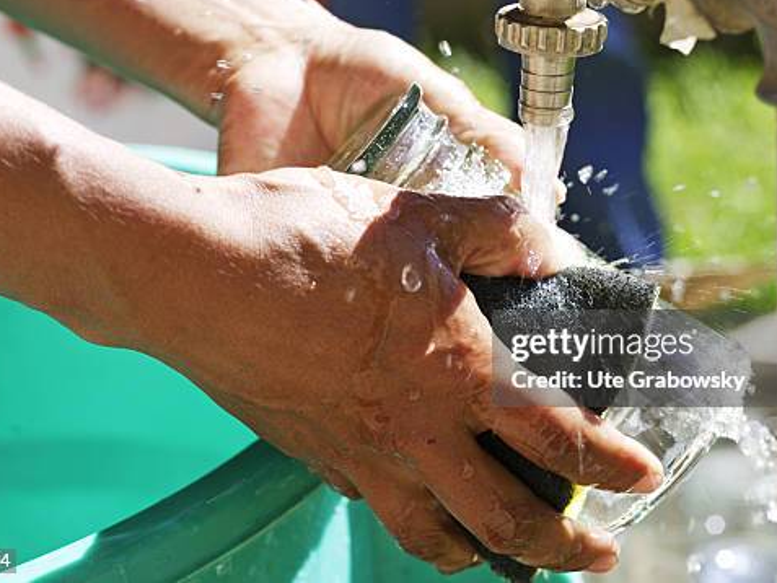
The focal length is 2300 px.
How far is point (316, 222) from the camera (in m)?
0.69
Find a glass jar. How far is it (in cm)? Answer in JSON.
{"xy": [476, 173], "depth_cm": 75.4}
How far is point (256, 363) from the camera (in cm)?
69.0
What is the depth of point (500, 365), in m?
0.69
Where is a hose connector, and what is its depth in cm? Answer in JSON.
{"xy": [549, 57], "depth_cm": 68.7}
